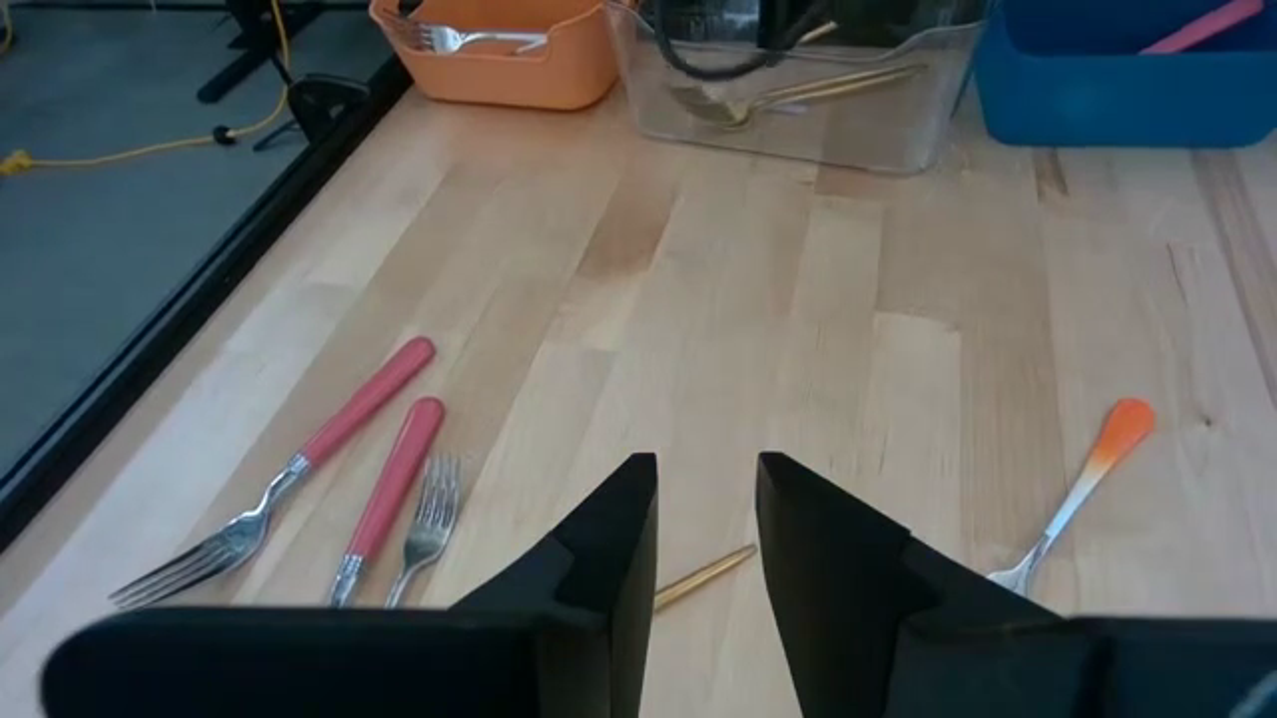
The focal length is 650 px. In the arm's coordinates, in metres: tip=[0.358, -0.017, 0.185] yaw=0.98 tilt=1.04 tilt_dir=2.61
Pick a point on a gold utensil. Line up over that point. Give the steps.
Gold utensil: pixel (697, 579)
Going straight down, the gripper lands: below the image
Error right in the image ≈ -0.005 m
Error up in the image ≈ 0.057 m
Image right, in the arm's axes = (cos(yaw), sin(yaw)) = (cos(0.98), sin(0.98)) = (0.557, 0.830)
Image up, in the arm's axes = (-sin(yaw), cos(yaw)) = (-0.830, 0.557)
Move = error right · image right + error up · image up = -0.005 · (0.557, 0.830) + 0.057 · (-0.830, 0.557) = (-0.050, 0.028) m
Goal = tip + move = (0.358, -0.017) + (-0.050, 0.028) = (0.308, 0.011) m
Distance to move = √((-0.050)² + 0.028²) = 0.057 m
Lined up before the move (within 0.02 m)? 0.057 ≥ 0.02, so no
